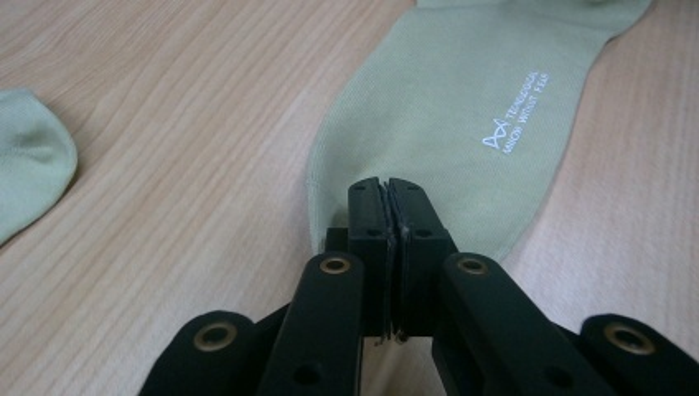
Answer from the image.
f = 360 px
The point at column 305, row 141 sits 5.3 inches from the camera.
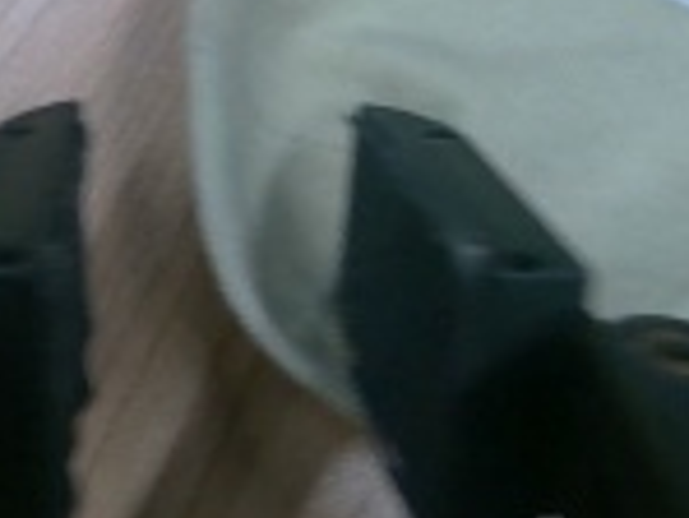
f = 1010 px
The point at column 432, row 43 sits 4.9 inches from the camera.
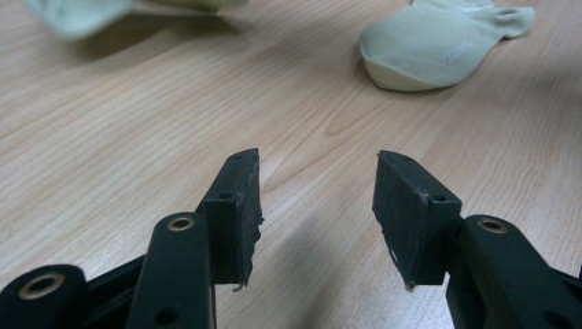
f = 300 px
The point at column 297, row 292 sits 4.5 inches from the camera.
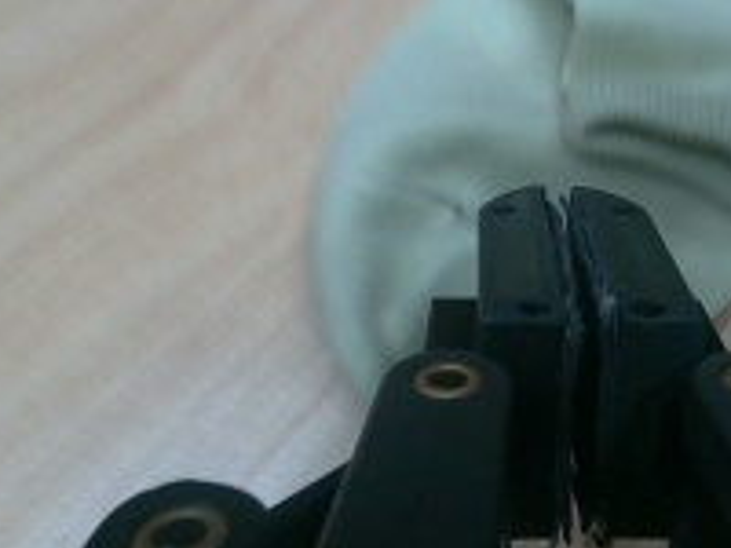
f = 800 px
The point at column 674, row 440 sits 2.9 inches from the camera.
